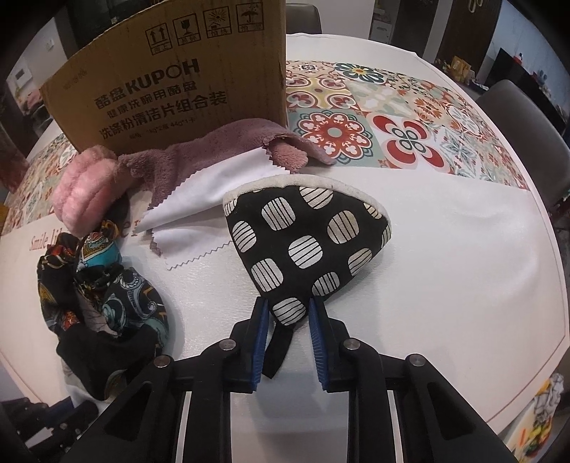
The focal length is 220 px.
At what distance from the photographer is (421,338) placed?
4.99 inches

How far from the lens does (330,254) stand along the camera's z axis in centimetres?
11.5

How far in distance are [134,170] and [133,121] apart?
0.050m

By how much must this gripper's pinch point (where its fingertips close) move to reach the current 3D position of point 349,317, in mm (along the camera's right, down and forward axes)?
(39, 10, 6)

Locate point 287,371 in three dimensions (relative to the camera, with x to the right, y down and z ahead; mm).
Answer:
(-1, 79, 121)

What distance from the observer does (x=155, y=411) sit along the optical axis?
4.0 cm

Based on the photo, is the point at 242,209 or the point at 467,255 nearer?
the point at 242,209

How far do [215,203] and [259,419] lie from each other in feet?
0.477

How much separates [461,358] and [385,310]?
0.088 meters

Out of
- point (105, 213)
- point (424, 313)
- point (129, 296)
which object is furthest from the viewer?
point (105, 213)

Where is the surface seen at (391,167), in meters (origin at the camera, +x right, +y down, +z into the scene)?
(0.100, -0.075, 0.186)

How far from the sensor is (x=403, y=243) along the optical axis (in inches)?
6.12

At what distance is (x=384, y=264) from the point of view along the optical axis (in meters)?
0.149

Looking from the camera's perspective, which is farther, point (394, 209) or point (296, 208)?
point (394, 209)

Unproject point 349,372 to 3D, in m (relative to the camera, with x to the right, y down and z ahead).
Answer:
(0.021, 0.044, 0.065)

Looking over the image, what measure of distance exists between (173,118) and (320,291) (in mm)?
183

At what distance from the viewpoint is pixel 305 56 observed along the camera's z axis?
310 millimetres

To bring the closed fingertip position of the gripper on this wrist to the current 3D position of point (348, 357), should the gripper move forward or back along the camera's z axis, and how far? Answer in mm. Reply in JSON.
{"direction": "back", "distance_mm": 59}

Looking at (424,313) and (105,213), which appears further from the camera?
(105,213)

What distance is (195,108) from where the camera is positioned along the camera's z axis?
0.145 meters

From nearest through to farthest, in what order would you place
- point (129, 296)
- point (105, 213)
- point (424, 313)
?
point (129, 296) → point (424, 313) → point (105, 213)

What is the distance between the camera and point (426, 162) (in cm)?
19.2

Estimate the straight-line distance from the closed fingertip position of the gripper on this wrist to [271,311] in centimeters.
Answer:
1.6

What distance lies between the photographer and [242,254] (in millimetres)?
123

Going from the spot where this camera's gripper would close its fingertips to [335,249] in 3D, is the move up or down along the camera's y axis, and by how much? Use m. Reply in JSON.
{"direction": "up", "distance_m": 0.034}

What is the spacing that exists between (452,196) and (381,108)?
0.150 metres

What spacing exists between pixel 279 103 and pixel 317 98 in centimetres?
11.5
